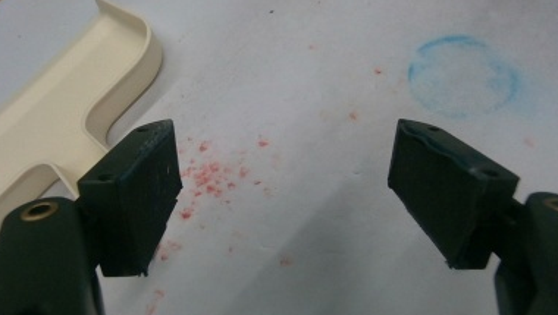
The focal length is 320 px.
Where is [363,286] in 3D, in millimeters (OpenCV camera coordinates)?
(32, 49, 120)

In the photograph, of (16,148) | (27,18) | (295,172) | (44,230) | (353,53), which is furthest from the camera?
(27,18)

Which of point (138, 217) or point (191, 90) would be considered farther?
point (191, 90)

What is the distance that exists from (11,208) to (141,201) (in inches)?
5.36

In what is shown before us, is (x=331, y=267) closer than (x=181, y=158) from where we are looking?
Yes

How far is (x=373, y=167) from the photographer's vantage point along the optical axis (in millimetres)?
140

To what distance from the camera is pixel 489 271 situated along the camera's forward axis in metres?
0.113

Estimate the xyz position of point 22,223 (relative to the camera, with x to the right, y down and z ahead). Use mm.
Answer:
(-55, 14, 66)

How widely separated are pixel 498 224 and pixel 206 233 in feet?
0.362

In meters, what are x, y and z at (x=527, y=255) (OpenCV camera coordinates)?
(0.049, 0.020, 0.064)

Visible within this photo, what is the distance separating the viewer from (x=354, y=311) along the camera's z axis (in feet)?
0.383

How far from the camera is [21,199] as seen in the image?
16.4 cm

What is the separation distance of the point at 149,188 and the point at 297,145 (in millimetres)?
83

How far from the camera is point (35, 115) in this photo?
0.210m

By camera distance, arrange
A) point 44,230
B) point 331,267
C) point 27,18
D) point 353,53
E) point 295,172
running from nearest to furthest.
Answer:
point 44,230, point 331,267, point 295,172, point 353,53, point 27,18

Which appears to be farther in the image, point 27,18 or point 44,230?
point 27,18

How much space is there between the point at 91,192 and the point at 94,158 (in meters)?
0.125

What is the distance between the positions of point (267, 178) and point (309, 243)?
0.119ft

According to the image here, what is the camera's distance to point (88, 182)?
0.070 meters

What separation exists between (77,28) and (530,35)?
0.983ft

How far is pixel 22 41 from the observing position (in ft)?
0.853

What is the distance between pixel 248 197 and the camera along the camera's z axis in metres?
0.147

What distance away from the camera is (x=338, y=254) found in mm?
127
